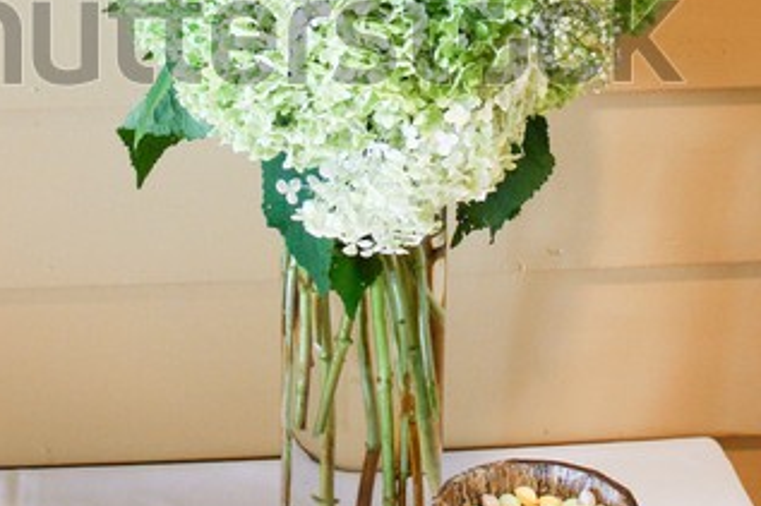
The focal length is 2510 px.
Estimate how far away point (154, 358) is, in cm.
182.1
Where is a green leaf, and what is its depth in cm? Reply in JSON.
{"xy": [310, 245], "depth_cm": 147.0}
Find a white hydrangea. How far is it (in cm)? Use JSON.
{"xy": [416, 173], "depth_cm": 139.6}
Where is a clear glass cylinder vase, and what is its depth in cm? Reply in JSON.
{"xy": [363, 444], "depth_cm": 156.0}
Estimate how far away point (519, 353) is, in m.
1.834
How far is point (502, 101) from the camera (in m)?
1.409
